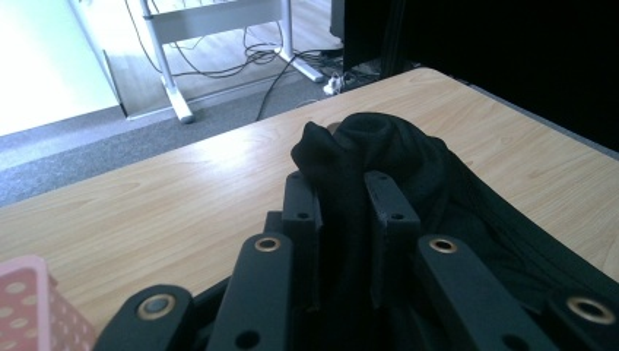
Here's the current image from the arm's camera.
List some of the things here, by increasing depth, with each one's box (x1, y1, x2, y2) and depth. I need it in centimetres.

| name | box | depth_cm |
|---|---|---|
| pink polka dot basket | [0, 256, 95, 351] | 21.9 |
| black monitor | [343, 0, 619, 151] | 98.3 |
| white metal desk frame | [140, 0, 324, 123] | 159.4 |
| black cable | [174, 50, 257, 79] | 196.2 |
| black cable | [242, 22, 283, 64] | 209.7 |

